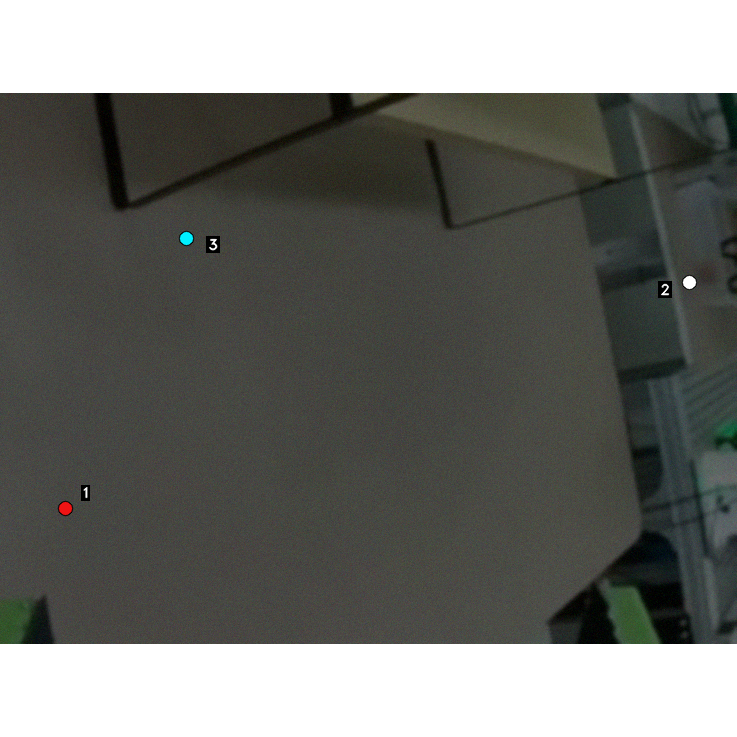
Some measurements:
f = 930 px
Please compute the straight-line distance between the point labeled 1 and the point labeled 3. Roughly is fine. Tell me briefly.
Looks like 7 inches.
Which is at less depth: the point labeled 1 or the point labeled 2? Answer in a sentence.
The point labeled 1 sits closer.
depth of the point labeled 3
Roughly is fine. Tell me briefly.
Depth: 21 inches.
